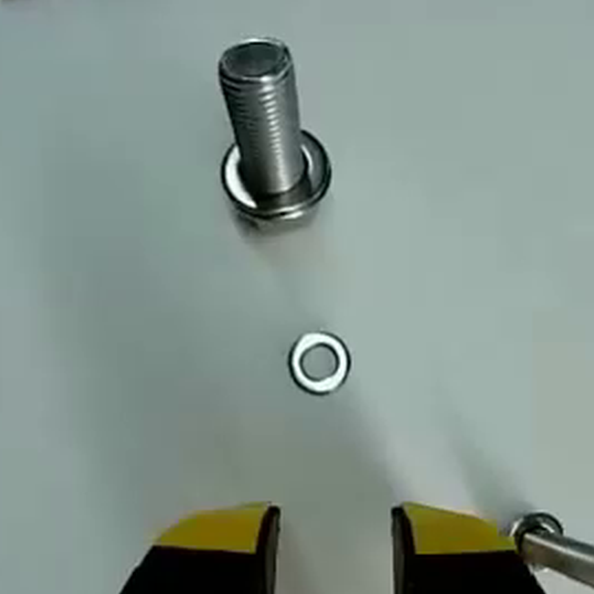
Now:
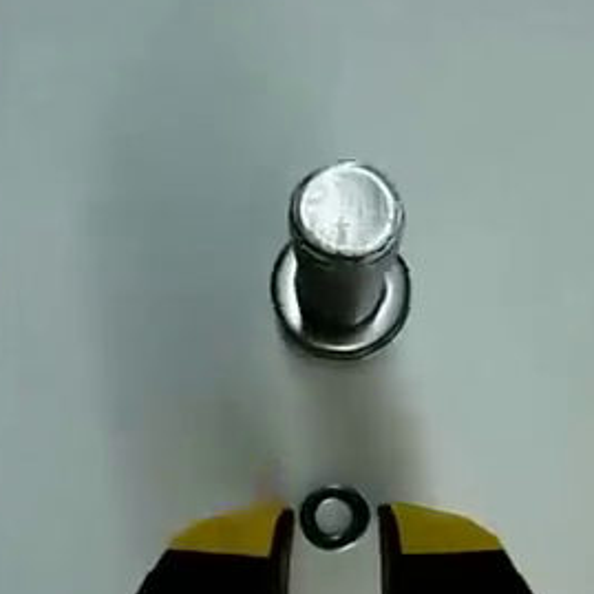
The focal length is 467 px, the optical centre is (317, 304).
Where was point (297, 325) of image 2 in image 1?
[249, 208]
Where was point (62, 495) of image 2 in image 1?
[79, 425]
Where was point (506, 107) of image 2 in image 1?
[381, 42]
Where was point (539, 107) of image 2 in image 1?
[408, 36]
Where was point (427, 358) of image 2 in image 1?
[363, 221]
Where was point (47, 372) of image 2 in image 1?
[52, 322]
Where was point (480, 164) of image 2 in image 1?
[368, 84]
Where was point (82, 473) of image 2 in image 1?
[94, 397]
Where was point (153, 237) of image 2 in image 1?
[124, 194]
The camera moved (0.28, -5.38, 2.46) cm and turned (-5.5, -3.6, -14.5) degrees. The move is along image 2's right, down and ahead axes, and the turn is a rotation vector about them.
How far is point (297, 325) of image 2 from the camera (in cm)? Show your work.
Match in image 1: (249, 208)
Lens distortion: small
Corrected for the turn = (249, 208) rotated by (5.5, 3.6, 14.5) degrees = (309, 151)
Disparity in y = 151 − 325 = -174 px
Pixels from centre = 151 − 304 = -153 px
Depth = (focal length × move down − pixels from centre × move ahead) / disparity = (467 × (-5.38) − (-153) × 2.46) / (-174) = (-2512.46 − (-376.38)) / (-174) = -2136.08 / (-174) = 12.3 cm
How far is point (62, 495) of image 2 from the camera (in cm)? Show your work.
Match in image 1: (79, 425)
Lens distortion: too large to triangulate
Depth ≈ 12.4 cm
